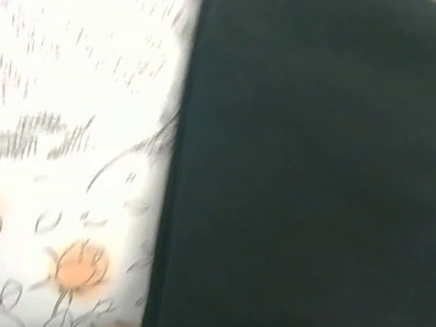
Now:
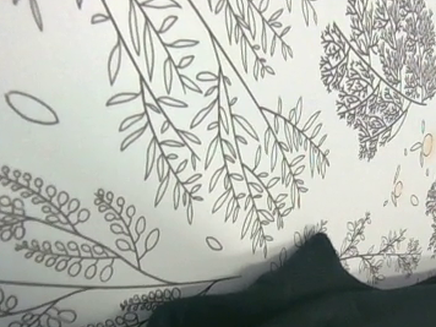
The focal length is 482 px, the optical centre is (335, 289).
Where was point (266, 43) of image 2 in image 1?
out of view
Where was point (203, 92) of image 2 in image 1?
out of view
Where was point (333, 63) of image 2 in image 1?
out of view
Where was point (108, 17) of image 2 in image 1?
out of view
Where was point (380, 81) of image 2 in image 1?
out of view
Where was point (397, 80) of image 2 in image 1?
out of view
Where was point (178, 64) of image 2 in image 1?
out of view
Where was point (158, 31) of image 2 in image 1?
out of view
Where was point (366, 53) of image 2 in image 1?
out of view
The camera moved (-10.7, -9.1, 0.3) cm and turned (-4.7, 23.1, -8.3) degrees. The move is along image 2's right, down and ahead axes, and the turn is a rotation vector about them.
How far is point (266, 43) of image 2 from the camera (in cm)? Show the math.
Same point in image 1: out of view, so can't triangulate
Depth by eye ≈ 11.1 cm
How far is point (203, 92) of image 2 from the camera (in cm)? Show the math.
Same point in image 1: out of view, so can't triangulate
Depth by eye ≈ 10.1 cm
